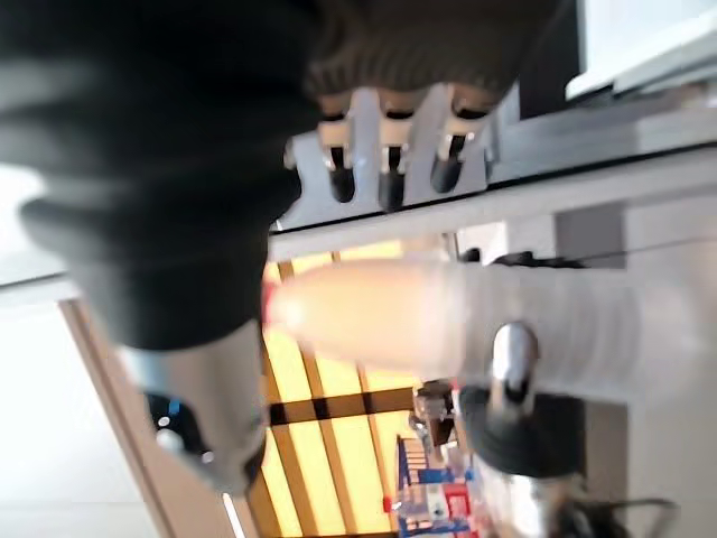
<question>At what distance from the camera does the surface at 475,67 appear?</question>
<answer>I'd say 8 centimetres.</answer>
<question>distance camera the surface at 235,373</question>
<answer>Close to 8 centimetres.</answer>
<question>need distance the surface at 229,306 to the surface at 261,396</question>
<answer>~4 centimetres</answer>
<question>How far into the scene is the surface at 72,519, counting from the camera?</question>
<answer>Depth: 87 centimetres.</answer>
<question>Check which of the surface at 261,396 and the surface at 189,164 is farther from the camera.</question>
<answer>It's the surface at 261,396.</answer>
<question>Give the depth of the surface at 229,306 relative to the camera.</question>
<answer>Somewhere near 7 centimetres.</answer>
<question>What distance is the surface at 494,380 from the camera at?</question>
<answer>About 19 centimetres from the camera.</answer>
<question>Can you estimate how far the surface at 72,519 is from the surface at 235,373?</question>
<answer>About 116 centimetres apart.</answer>
